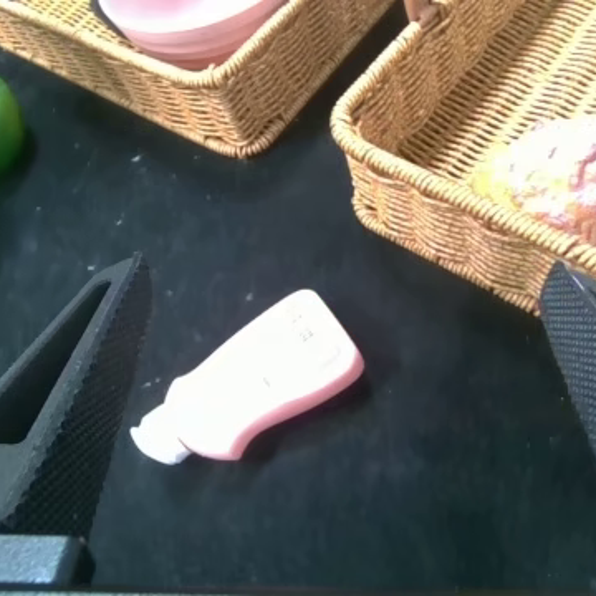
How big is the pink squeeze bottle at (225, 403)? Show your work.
True span ≈ 11.1 cm
Endpoints: (150, 456), (339, 326)
Apparent span = √((339 - 150)² + (456 - 326)²) = 229 px
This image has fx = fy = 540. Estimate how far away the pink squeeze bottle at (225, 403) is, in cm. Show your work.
Distance = focal length × true span / apparent span = 540 × 11.1 / 229 = 26.2 cm
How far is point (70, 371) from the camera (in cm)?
8.8
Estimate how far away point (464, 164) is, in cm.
30.9
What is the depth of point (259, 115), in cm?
34.5
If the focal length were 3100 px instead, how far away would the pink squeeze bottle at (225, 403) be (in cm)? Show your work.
Distance = focal length × true span / apparent span = 3100 × 11.1 / 229 = 150.3 cm
